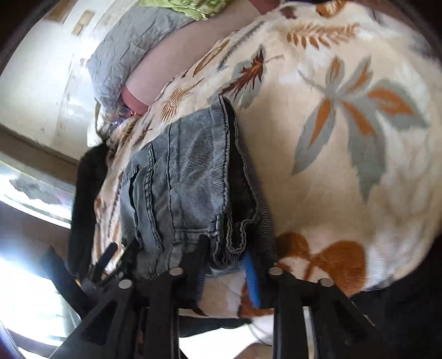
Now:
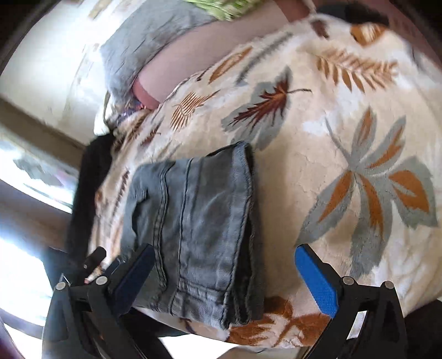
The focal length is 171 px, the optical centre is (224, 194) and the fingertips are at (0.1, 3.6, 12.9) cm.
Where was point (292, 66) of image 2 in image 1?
[265, 43]
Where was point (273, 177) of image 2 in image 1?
[260, 125]
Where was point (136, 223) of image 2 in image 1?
[132, 198]
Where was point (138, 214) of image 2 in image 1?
[132, 189]
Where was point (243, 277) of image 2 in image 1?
[249, 210]
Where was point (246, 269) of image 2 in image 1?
[250, 202]
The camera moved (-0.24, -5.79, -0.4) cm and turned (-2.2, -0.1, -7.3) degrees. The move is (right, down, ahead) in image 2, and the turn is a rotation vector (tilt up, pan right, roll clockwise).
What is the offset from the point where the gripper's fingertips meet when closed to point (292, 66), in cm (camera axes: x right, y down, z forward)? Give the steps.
Match in image 1: (265, 43)
Lens distortion: too large to triangulate
Estimated depth: about 19.4 cm
Right of the camera: about 10.7 cm
Down from the camera: about -20.1 cm
Offset = (right, down, depth) - fingertips = (10.7, -20.1, 19.4) - (0.1, 3.6, 12.9) = (10.6, -23.7, 6.5) cm
If I closed now, would that point be between the fingertips? no
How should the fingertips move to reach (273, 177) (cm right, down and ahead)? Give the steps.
Match in image 1: (260, 125)
Lens distortion: too large to triangulate
Estimated depth: about 16.6 cm
Right of the camera: about 5.0 cm
Down from the camera: about -1.7 cm
Offset = (right, down, depth) - fingertips = (5.0, -1.7, 16.6) - (0.1, 3.6, 12.9) = (4.9, -5.3, 3.7) cm
If I closed now, would that point be between the fingertips? no
